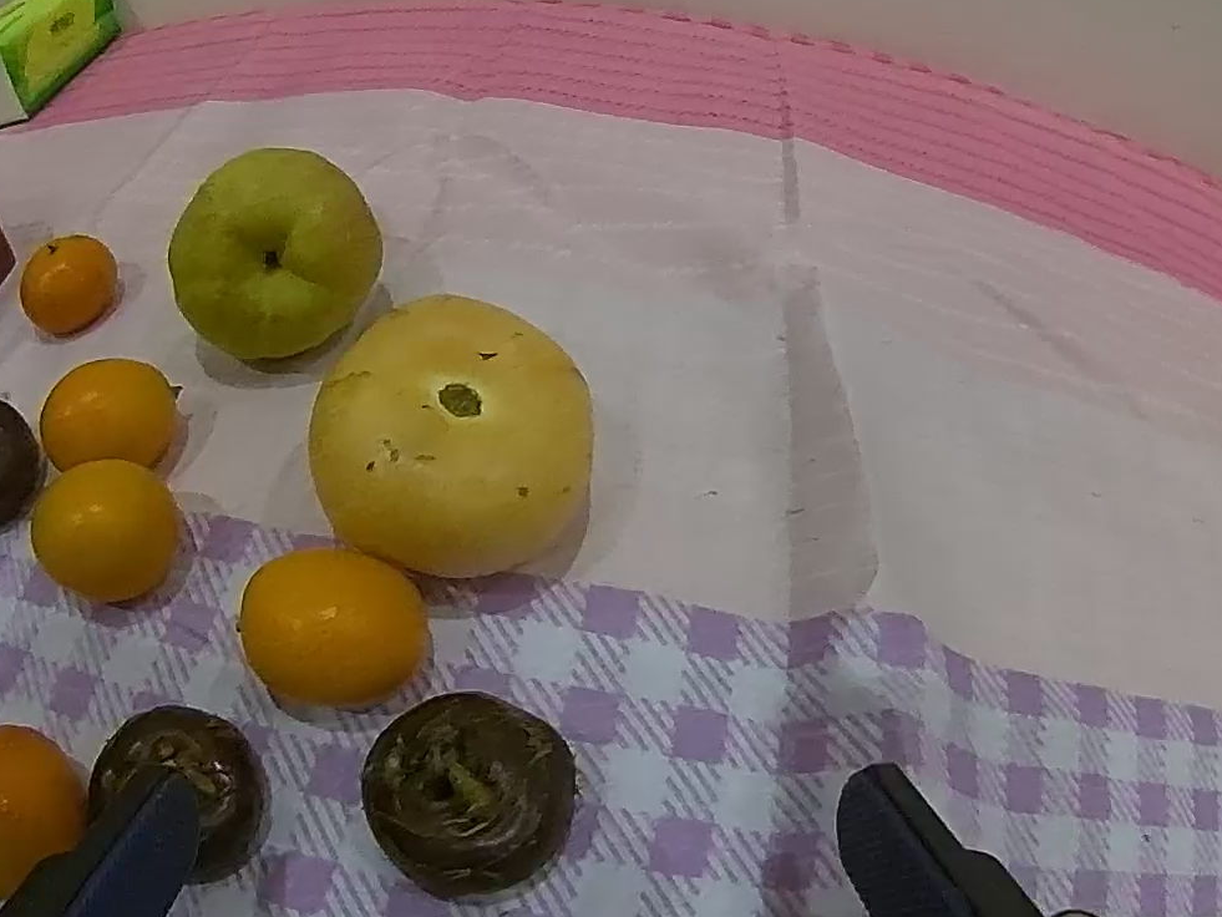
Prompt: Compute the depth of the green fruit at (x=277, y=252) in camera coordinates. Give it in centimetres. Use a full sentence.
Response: In this image, the depth of the green fruit at (x=277, y=252) is roughly 20.0 cm.

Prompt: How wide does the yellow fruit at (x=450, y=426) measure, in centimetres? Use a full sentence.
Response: To grasp the yellow fruit at (x=450, y=426), the gripper must open about 6.1 cm.

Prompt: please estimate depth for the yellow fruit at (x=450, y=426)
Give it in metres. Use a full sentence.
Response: The camera sees the yellow fruit at (x=450, y=426) at a depth of 0.158 m.

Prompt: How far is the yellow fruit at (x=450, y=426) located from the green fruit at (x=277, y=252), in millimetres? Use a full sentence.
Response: From the yellow fruit at (x=450, y=426) to the green fruit at (x=277, y=252) it is 91 mm.

